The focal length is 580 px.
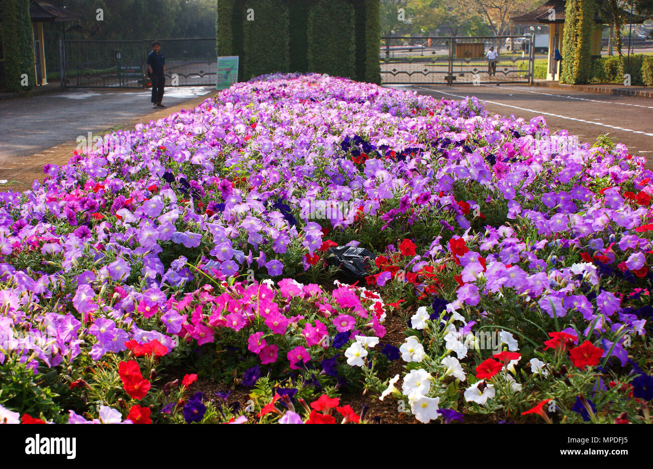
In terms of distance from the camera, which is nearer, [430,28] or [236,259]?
[236,259]

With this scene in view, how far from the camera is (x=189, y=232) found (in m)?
2.90

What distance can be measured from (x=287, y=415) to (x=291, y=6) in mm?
22571

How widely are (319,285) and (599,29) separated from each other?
29164 millimetres

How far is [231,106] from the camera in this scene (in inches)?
329

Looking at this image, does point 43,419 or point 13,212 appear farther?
point 13,212

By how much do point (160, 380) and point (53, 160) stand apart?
656 cm

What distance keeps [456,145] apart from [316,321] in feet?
10.4

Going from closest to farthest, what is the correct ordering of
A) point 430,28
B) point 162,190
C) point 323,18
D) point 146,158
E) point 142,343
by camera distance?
point 142,343, point 162,190, point 146,158, point 323,18, point 430,28

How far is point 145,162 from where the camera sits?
461 centimetres

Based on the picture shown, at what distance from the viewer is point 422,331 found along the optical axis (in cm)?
250

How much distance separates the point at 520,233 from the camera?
327 centimetres

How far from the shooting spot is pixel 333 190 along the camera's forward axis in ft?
12.8

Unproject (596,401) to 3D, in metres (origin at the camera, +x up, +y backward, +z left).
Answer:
(-0.55, -1.91, -0.89)

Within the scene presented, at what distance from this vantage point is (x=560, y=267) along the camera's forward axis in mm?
2760

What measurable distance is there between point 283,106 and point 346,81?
698 centimetres

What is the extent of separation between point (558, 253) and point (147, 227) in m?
2.06

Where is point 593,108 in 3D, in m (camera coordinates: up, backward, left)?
(3.48, -15.99, -7.36)

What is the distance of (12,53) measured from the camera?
2170cm

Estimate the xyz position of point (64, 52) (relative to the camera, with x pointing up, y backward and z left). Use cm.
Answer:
(807, -2580, 1163)

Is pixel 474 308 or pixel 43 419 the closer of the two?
pixel 43 419

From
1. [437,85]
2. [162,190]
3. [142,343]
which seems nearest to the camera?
[142,343]

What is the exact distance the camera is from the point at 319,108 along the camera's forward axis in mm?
7770
